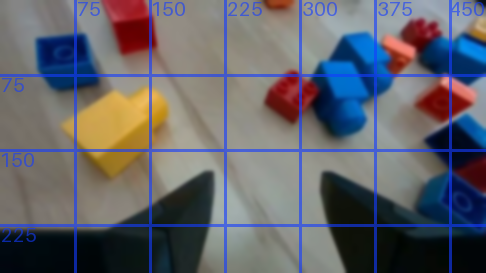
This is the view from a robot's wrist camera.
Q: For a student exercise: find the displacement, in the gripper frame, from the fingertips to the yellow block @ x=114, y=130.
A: 3.3 in left; 0.4 in up; 1.5 in forward
